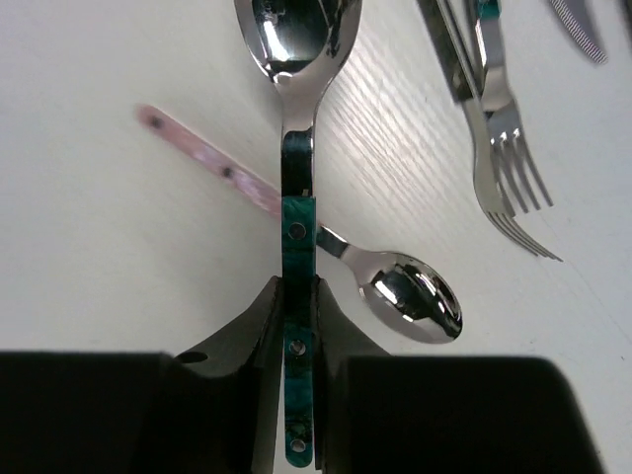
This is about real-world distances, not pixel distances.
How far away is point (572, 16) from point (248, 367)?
23.4cm

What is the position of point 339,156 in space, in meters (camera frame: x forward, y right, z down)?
(0.212, 0.013, -0.047)

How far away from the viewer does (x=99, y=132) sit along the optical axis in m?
0.209

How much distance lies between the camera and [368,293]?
0.221 metres

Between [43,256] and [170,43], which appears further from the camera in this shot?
[43,256]

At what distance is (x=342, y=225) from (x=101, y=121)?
14.3cm

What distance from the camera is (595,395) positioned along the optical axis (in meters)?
0.247

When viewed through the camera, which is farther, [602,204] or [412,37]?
[602,204]

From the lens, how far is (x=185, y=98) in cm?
20.5

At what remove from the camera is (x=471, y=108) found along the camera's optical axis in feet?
0.671

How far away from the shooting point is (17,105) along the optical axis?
20.6 cm

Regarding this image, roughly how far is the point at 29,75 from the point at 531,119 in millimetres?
269

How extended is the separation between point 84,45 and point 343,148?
145mm

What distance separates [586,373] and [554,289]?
2.50 inches

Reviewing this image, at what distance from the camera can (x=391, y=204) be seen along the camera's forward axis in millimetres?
218

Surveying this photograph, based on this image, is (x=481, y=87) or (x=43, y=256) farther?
(x=43, y=256)

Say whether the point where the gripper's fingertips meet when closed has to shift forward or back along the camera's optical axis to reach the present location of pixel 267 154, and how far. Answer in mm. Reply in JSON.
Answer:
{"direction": "forward", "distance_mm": 62}

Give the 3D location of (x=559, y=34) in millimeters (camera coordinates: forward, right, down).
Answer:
(196, 125, -107)

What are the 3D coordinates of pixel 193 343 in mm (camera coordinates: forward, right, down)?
(239, -76, 62)

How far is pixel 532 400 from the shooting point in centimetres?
3.1

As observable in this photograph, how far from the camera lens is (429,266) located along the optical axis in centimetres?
22.3

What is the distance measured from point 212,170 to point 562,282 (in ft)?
0.703

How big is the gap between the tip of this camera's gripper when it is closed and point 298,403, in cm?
4.8

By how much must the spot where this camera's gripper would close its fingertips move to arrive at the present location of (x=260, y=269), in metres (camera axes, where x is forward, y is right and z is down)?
(0.078, -0.027, -0.001)

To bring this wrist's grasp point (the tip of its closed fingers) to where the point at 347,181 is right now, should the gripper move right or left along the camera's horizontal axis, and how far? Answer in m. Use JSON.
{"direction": "right", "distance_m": 0.023}
